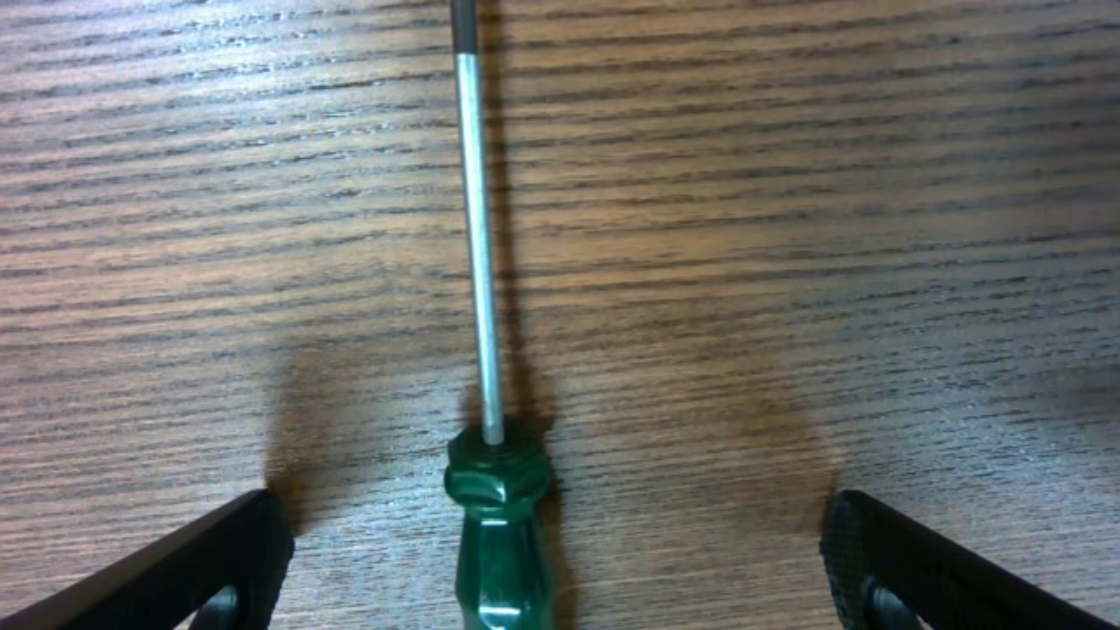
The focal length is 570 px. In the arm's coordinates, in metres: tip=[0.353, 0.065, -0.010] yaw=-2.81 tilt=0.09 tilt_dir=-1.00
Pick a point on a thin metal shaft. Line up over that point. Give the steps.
Thin metal shaft: pixel (468, 125)
Going straight down, the gripper lands at: (555, 517)
Error right in the picture ≈ -0.010 m
Error up in the picture ≈ 0.062 m
Picture right, in the arm's axes = (cos(yaw), sin(yaw)) = (cos(-2.81), sin(-2.81)) = (-0.946, -0.326)
Picture up, in the arm's axes = (-sin(yaw), cos(yaw)) = (0.326, -0.946)
Move = error right × picture right + error up × picture up = -0.010 × (-0.946, -0.326) + 0.062 × (0.326, -0.946) = (0.030, -0.055) m
Goal = tip + move = (0.353, 0.065) + (0.030, -0.055) = (0.383, 0.010) m
Distance to move = √(0.030² + (-0.055)²) = 0.063 m
Lined up already (within 0.02 m)? 0.063 ≥ 0.02, so no
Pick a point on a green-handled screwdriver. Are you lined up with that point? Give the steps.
Green-handled screwdriver: pixel (499, 473)
Going straight down, the gripper lands at: (555, 517)
Error right in the picture ≈ -0.007 m
Error up in the picture ≈ 0.017 m
Picture right, in the arm's axes = (cos(yaw), sin(yaw)) = (cos(-2.81), sin(-2.81)) = (-0.946, -0.326)
Picture up, in the arm's axes = (-sin(yaw), cos(yaw)) = (0.326, -0.946)
Move = error right × picture right + error up × picture up = -0.007 × (-0.946, -0.326) + 0.017 × (0.326, -0.946) = (0.012, -0.014) m
Goal = tip + move = (0.353, 0.065) + (0.012, -0.014) = (0.365, 0.051) m
Distance to move = √(0.012² + (-0.014)²) = 0.018 m
Lined up (within 0.02 m)? 0.018 < 0.02, so yes
